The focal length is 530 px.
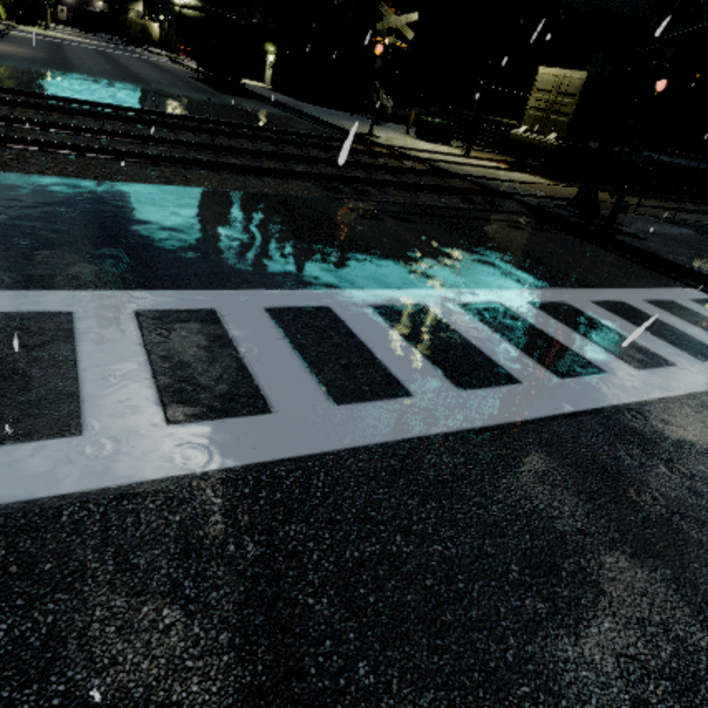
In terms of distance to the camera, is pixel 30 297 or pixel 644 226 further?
pixel 644 226

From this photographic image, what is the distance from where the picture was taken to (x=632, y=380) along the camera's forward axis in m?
6.44

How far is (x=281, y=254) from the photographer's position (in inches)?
299

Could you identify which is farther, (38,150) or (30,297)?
(38,150)

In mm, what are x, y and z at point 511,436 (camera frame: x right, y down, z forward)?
(1362, 691, 4832)

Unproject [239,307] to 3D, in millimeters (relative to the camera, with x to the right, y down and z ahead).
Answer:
(-1280, -537, 5826)

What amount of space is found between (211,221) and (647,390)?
21.2ft

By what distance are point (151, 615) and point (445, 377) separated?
3529mm

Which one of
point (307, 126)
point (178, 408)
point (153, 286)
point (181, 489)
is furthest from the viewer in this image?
point (307, 126)

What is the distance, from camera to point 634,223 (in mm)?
15442

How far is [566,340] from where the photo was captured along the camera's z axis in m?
7.07

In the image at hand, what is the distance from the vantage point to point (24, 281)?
5260mm

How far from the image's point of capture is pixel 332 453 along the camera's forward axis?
13.4ft

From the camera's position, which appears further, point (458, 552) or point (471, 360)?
point (471, 360)

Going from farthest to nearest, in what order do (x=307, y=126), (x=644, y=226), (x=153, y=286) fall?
1. (x=307, y=126)
2. (x=644, y=226)
3. (x=153, y=286)

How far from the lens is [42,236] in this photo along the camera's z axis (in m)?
6.33

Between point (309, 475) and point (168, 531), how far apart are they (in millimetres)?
1029

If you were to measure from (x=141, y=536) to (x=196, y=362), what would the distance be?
6.22 feet

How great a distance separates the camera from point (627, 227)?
14417 mm

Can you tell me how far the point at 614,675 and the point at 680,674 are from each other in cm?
42

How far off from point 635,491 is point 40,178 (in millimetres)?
9322

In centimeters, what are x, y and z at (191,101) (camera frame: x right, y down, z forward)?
(-745, -1158, 2275)

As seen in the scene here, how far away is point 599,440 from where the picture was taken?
201 inches
